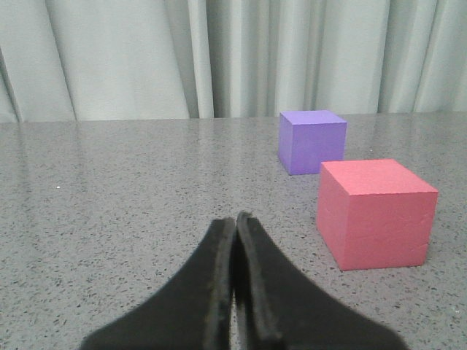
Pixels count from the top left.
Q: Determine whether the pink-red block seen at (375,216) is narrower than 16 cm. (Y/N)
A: Y
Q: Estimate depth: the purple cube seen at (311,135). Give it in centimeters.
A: Seen from the camera, the purple cube seen at (311,135) lies at a depth of 39.0 cm.
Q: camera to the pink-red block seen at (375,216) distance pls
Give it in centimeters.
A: The estimated depth of the pink-red block seen at (375,216) from the camera is 23.7 cm.
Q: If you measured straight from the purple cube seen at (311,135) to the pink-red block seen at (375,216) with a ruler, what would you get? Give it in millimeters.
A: The distance from the purple cube seen at (311,135) to the pink-red block seen at (375,216) is 166 mm.
